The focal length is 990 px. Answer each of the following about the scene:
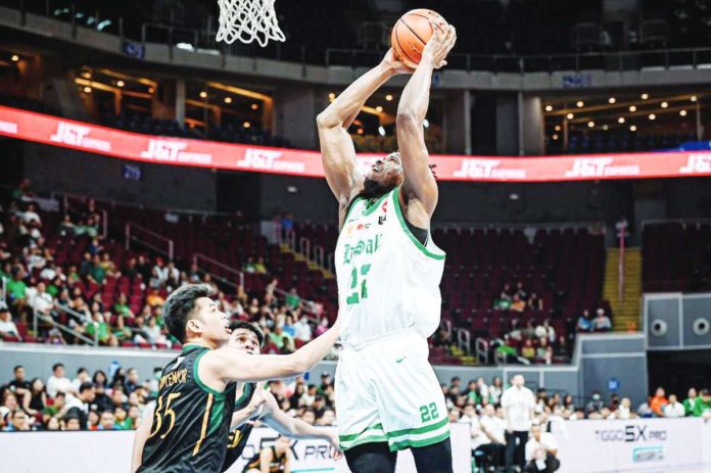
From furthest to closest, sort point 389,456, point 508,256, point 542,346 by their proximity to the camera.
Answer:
point 508,256 > point 542,346 > point 389,456

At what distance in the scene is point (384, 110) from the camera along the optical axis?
31172mm

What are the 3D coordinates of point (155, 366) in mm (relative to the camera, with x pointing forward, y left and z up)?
(17172, 3481, -2261)

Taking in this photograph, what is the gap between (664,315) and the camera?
25.7m

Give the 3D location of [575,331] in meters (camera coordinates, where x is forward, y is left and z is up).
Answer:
(24.80, -5.54, -2.39)

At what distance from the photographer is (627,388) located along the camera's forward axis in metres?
25.2

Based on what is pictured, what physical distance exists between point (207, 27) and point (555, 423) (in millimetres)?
17611

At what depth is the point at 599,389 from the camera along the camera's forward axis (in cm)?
2488

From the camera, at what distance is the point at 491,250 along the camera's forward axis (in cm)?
2814

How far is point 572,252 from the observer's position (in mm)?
28078

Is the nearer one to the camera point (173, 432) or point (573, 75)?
point (173, 432)

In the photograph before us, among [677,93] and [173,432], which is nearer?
[173,432]

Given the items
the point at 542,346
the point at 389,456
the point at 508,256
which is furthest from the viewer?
the point at 508,256

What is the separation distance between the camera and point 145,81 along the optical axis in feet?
91.0

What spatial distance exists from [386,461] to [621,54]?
2701 centimetres

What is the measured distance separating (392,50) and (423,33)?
0.63 feet

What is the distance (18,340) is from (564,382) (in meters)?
13.1

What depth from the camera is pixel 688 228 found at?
2864 centimetres

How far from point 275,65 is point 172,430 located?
79.2 ft

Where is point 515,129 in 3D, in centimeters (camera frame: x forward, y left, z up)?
(3030, -492, 330)

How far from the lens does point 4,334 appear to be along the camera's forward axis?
615 inches

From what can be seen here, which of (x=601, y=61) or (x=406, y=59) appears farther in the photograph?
(x=601, y=61)

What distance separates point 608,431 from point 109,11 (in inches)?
664
